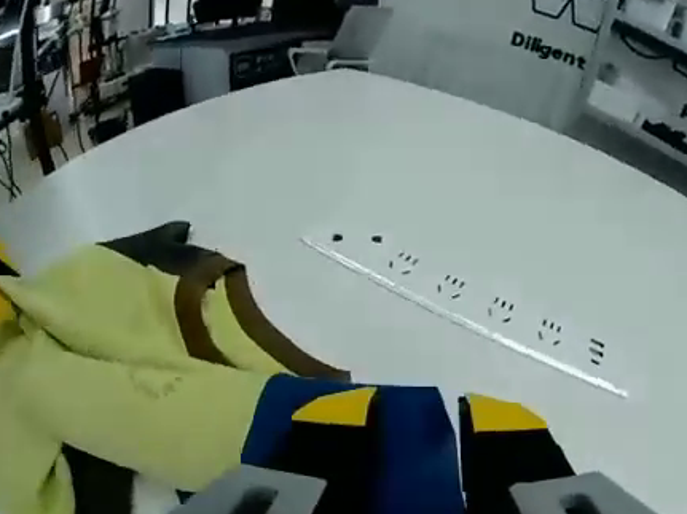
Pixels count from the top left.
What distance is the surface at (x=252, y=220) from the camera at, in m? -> 0.296 meters
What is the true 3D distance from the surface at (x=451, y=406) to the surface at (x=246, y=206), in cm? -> 24.9 centimeters
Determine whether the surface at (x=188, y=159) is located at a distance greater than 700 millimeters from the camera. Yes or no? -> no
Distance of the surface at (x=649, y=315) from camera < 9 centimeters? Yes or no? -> no
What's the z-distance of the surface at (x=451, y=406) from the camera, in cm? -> 17.3 centimeters
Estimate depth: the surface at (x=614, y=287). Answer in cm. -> 24.1 centimeters
